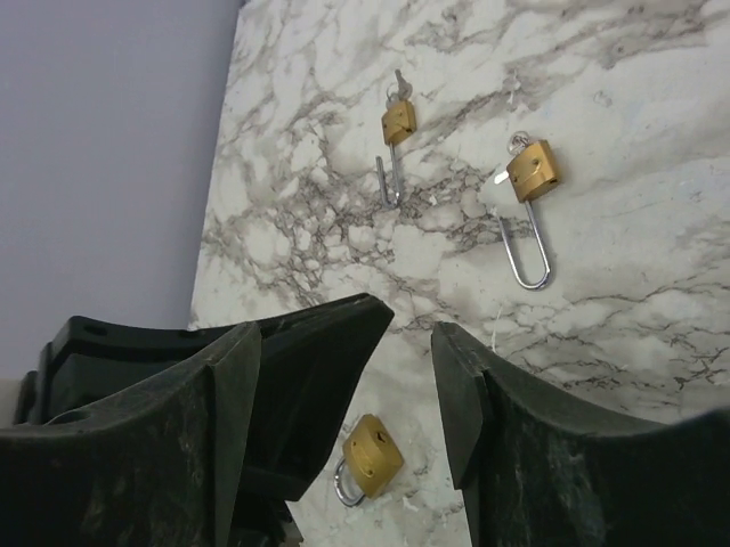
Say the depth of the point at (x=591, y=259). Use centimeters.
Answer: 24.4
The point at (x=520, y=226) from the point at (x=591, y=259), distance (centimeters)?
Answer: 4.9
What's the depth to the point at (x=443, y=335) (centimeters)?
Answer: 13.0
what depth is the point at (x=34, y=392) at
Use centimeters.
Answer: 14.1
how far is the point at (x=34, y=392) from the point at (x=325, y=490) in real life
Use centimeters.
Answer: 30.2
